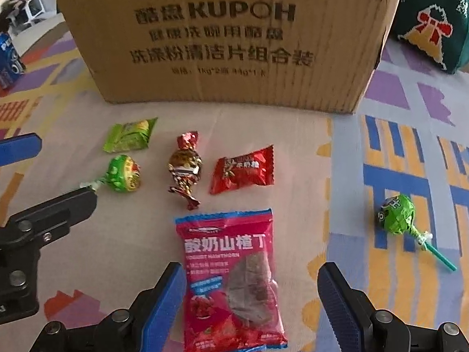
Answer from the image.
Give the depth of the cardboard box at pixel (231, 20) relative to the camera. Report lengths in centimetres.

About 12.5 cm.

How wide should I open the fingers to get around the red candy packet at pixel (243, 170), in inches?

0.8 in wide.

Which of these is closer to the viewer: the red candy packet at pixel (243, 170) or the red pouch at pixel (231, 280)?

The red pouch.

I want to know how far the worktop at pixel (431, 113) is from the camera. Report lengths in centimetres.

It's roughly 20.1 cm from the lens.

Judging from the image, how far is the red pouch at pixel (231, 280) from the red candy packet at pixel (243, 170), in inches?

Looks like 2.6 in.

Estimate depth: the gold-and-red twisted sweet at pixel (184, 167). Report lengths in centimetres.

It's roughly 15.1 cm from the lens.

